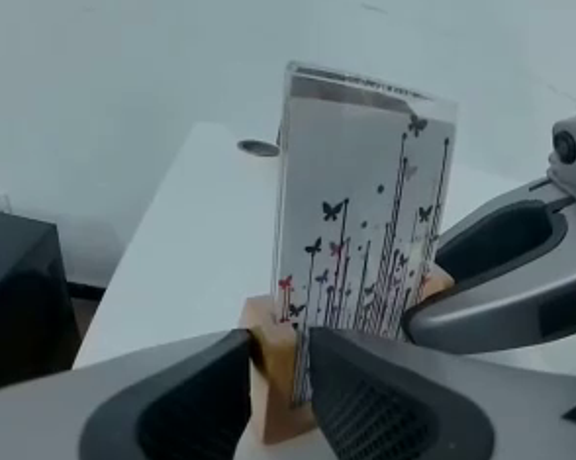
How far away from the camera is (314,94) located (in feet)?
0.298

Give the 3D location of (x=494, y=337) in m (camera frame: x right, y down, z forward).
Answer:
(0.083, 0.046, 0.106)

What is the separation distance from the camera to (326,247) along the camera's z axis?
11.0 centimetres

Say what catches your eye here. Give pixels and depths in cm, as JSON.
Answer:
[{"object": "thin panel", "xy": [359, 200], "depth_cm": 10.9}]

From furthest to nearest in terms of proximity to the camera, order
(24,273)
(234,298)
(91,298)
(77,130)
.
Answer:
(91,298), (77,130), (24,273), (234,298)

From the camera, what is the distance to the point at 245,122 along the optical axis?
71.1cm

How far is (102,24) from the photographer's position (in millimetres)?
520

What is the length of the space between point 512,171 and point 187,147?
1109 mm

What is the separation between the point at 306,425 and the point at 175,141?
28.64 inches

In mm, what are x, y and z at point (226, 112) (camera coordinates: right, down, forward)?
(-155, -293, 692)

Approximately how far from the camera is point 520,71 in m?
0.716

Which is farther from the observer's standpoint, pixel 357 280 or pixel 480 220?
pixel 480 220

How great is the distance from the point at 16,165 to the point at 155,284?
0.888m

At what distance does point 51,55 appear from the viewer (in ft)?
1.749

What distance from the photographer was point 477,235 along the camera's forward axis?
158 millimetres

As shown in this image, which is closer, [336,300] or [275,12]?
[336,300]

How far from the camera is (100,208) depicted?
31.20 inches
